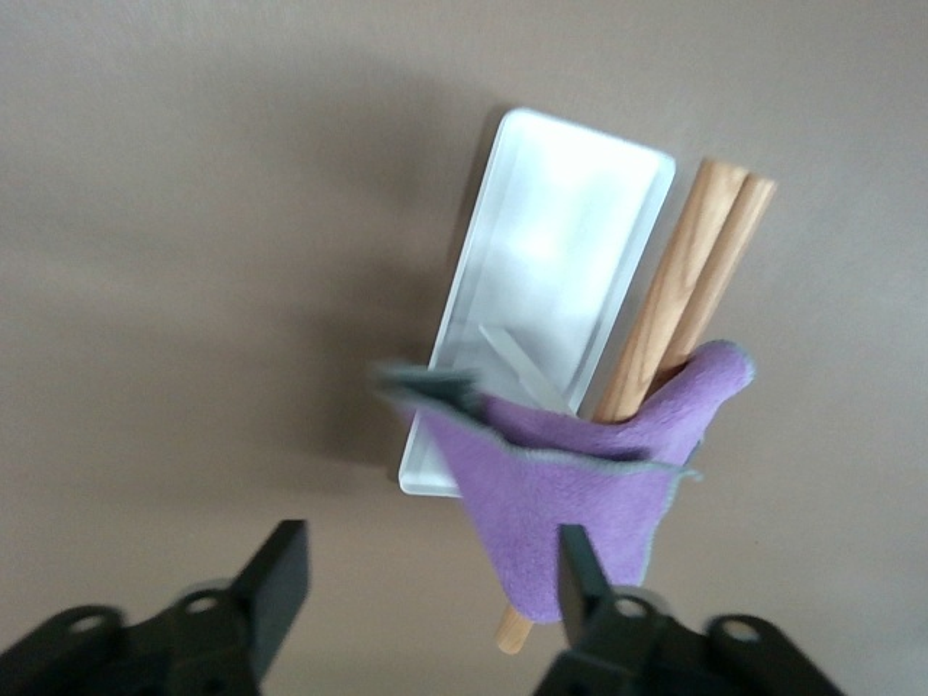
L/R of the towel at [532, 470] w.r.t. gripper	Right.
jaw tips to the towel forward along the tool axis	6.2cm.
